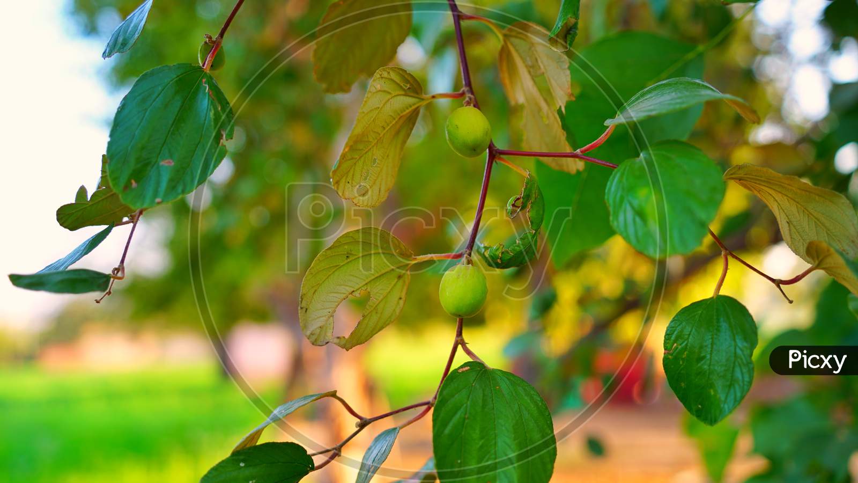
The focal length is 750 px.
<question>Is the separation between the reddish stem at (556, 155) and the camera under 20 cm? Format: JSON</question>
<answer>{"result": false}</answer>
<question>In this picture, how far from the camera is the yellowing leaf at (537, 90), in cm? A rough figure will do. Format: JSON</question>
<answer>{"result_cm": 30}</answer>
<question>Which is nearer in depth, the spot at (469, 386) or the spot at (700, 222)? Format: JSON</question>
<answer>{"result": "spot at (700, 222)"}</answer>
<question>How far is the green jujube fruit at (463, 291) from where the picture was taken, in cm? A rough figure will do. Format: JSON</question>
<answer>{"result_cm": 25}</answer>
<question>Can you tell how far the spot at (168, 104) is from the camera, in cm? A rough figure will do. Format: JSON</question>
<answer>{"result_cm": 25}</answer>
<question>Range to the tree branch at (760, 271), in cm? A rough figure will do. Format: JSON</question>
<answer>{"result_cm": 26}</answer>
